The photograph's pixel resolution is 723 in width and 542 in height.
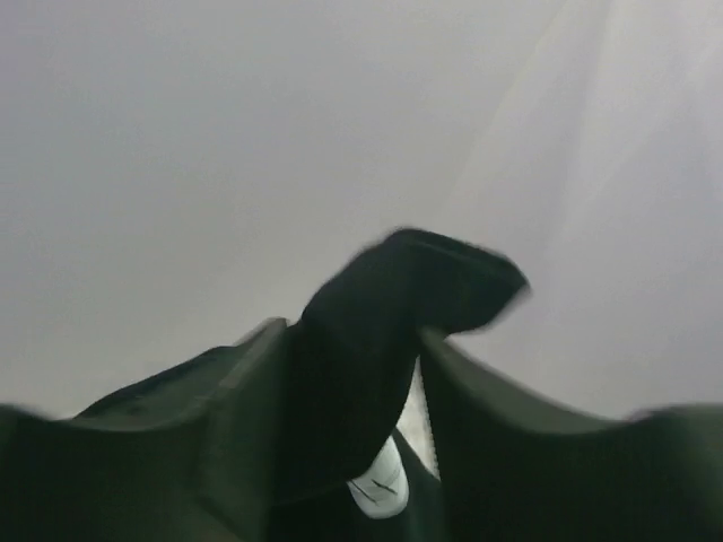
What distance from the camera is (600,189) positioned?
2.561 ft

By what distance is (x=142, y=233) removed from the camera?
52.1 cm

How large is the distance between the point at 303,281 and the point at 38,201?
0.454m

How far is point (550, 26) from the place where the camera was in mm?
800

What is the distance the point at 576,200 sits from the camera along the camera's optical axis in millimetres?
807

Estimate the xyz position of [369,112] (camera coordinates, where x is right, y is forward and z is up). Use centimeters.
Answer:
(2.6, 65.0, 23.9)

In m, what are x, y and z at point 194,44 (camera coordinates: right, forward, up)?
(-0.153, 0.425, 0.223)

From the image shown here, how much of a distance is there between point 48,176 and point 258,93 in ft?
0.765

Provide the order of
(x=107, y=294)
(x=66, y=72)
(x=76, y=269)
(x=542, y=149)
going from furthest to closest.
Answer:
1. (x=542, y=149)
2. (x=107, y=294)
3. (x=76, y=269)
4. (x=66, y=72)

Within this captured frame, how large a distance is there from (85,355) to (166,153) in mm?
299

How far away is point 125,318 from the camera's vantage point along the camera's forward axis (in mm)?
585

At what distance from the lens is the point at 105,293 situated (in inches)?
21.22

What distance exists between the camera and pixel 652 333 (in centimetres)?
75.4

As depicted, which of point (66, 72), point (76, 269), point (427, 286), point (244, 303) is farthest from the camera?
point (244, 303)

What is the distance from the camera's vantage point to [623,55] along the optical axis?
0.736 metres

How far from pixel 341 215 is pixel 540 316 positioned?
1.458 ft

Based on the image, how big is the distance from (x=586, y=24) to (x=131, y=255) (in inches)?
32.44

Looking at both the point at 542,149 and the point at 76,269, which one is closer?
the point at 76,269

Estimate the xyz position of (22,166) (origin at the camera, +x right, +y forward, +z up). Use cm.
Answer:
(-29.7, 39.2, 9.7)

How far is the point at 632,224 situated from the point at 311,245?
0.553m

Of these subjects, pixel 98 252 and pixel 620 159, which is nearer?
pixel 98 252

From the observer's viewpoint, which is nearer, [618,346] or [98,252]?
[98,252]

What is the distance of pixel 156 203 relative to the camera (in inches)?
20.00
